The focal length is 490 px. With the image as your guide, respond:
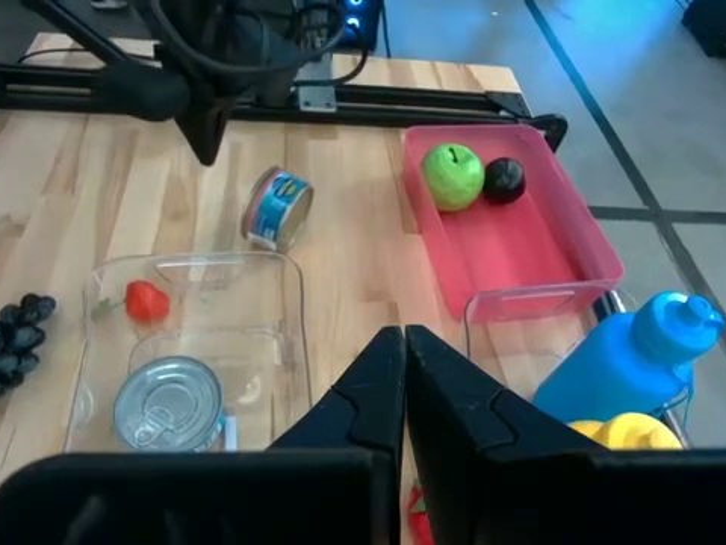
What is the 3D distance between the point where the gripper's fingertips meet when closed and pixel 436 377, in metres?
0.030

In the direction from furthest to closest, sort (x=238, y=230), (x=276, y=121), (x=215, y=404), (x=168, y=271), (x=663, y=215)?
1. (x=663, y=215)
2. (x=276, y=121)
3. (x=238, y=230)
4. (x=168, y=271)
5. (x=215, y=404)

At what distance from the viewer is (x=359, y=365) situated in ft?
0.274

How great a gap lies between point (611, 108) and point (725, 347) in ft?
4.536

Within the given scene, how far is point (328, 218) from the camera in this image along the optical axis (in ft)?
1.955

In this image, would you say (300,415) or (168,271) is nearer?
(300,415)

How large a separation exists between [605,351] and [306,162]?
1.423ft

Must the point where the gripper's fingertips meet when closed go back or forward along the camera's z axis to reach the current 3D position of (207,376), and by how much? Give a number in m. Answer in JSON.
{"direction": "forward", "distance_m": 0.312}

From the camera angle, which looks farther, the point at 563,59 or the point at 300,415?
the point at 563,59

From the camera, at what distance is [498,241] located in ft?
1.990

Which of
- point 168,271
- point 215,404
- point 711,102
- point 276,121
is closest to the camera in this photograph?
point 215,404

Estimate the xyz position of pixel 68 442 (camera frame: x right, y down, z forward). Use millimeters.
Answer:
(-243, 141, 406)

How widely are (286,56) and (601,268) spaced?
1.296ft

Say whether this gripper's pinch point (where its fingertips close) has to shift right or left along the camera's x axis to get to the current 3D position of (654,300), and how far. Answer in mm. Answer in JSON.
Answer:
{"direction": "right", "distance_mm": 193}

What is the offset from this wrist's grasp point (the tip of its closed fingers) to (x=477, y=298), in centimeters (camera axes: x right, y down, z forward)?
(8.8, 0.5, 32.2)

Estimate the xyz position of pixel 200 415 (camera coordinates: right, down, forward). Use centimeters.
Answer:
(-13.2, 11.6, 40.1)

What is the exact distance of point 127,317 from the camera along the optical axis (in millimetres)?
480

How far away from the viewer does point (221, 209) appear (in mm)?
581

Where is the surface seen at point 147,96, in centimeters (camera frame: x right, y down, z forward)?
(-14.7, -12.0, 33.3)

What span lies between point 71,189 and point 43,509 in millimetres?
629

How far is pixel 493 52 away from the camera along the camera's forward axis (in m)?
2.701

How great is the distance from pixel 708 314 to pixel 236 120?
1.942ft

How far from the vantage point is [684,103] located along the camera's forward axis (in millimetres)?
2632

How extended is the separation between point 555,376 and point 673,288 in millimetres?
1654

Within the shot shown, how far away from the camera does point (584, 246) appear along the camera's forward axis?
1.864ft

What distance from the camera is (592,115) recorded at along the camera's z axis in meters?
2.433
